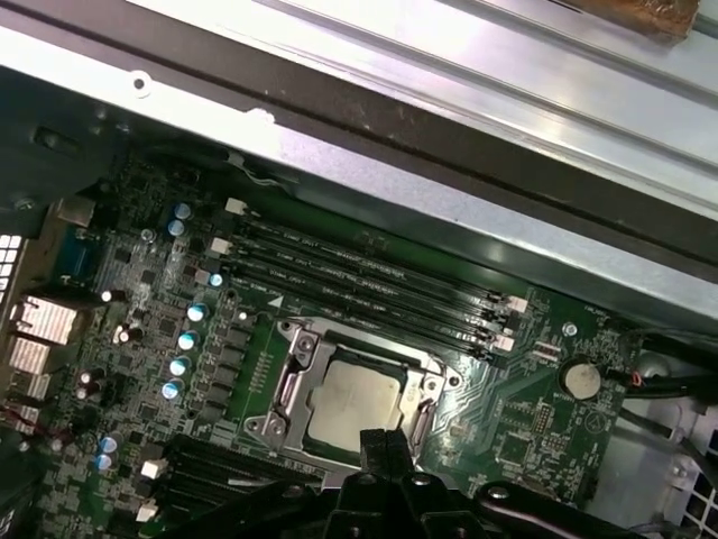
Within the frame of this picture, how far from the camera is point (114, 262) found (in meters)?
0.226

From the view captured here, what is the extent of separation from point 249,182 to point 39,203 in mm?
91

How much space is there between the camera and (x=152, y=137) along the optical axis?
0.558 ft

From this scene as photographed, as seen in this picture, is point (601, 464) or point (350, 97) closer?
point (350, 97)

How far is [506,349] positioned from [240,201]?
0.149m

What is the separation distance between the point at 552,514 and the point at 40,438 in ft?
0.790

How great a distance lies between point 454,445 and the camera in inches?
9.47

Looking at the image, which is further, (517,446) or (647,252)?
(517,446)

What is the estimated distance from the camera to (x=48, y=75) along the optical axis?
80 millimetres

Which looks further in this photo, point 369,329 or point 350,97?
point 369,329

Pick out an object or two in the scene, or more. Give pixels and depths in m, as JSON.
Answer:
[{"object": "round silver coin battery", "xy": [580, 378], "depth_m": 0.237}, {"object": "cpu", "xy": [353, 405], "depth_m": 0.228}]

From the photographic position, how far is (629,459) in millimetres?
262

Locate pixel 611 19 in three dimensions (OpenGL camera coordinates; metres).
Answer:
(0.149, 0.148, -0.257)

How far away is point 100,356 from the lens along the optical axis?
227mm

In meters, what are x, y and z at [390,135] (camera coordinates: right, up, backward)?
(0.006, 0.026, -0.083)

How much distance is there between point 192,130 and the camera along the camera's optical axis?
0.082 metres

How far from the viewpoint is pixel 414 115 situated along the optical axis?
3.25 inches

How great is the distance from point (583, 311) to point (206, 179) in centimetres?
21.3
